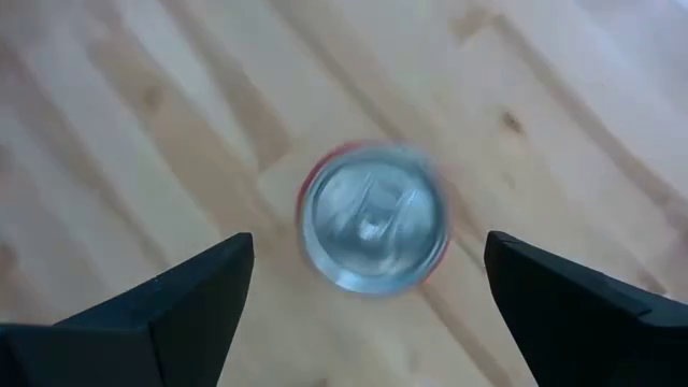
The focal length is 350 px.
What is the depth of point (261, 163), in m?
0.261
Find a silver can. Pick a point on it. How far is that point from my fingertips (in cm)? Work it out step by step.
Where the fingertips would meet: pixel (375, 254), depth ~ 10.9 cm
Silver can: pixel (371, 208), depth ~ 12.9 cm
Ahead = object depth - fingertip depth = 12.9 - 10.9 = 2.0 cm
Right of the fingertips ~ 0.0 cm
Down from the fingertips ~ -1.3 cm
Total distance = sqrt(ahead**2 + right**2 + down**2) = sqrt(2.0**2 + 0.0**2 + (-1.3)**2) = 2.4 cm
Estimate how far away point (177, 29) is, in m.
0.276
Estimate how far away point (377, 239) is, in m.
0.127
